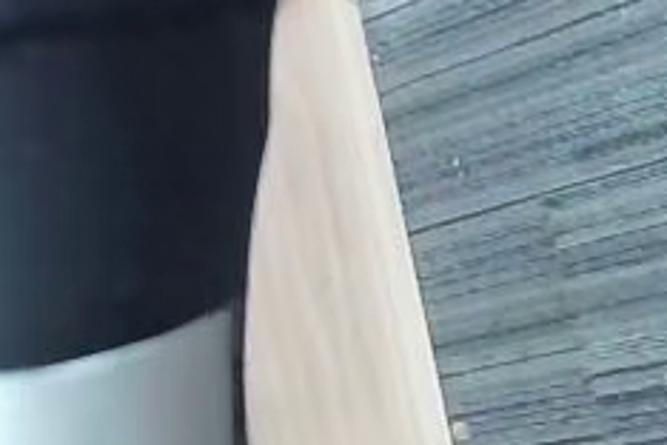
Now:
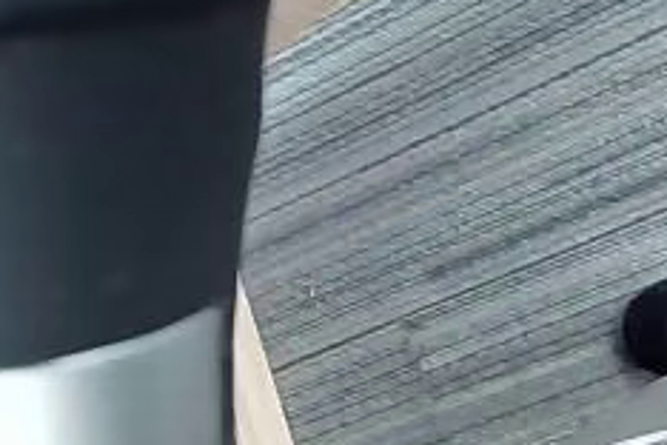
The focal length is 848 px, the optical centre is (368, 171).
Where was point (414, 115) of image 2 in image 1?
out of view
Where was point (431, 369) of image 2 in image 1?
[566, 247]
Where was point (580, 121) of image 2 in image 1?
out of view
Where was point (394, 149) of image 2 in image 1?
[555, 26]
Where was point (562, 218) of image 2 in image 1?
out of view
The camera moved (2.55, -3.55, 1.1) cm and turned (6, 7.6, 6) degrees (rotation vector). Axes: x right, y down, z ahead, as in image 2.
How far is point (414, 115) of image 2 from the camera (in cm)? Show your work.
In image 1: out of view, so can't triangulate
Estimated depth ≈ 65.5 cm
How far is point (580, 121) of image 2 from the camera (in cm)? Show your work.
In image 1: out of view, so can't triangulate
Estimated depth ≈ 60.6 cm
